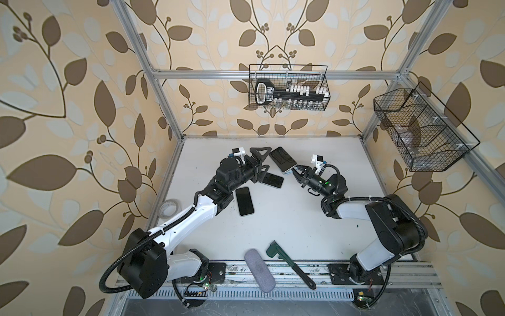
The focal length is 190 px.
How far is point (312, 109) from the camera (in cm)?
91.0
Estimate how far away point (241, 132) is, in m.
1.237
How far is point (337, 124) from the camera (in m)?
1.181
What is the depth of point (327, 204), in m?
0.718
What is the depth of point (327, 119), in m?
1.168
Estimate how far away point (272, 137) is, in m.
1.274
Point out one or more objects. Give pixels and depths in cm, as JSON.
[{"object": "left black smartphone", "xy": [245, 203], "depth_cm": 93.1}, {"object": "black socket tool set", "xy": [292, 97], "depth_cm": 85.0}]
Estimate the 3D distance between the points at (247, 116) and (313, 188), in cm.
59.3
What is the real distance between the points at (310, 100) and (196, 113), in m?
0.655
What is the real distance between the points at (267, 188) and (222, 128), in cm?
48.6
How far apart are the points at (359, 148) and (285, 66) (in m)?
0.660
